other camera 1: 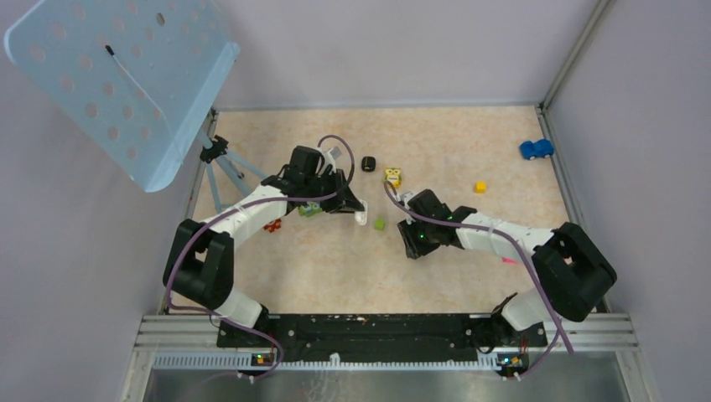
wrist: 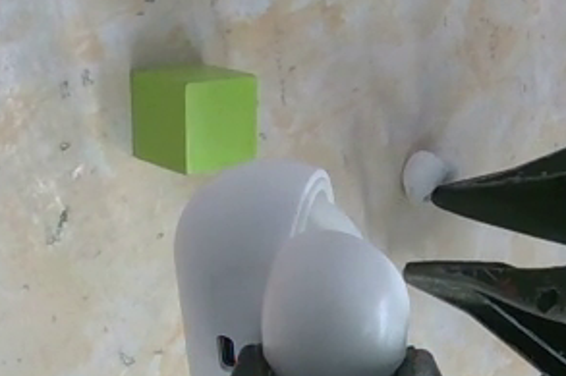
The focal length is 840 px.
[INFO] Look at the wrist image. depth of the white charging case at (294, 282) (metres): 0.13
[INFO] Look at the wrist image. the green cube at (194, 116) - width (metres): 0.04
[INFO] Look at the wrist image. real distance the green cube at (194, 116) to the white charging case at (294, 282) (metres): 0.11
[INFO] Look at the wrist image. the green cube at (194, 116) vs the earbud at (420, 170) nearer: green cube
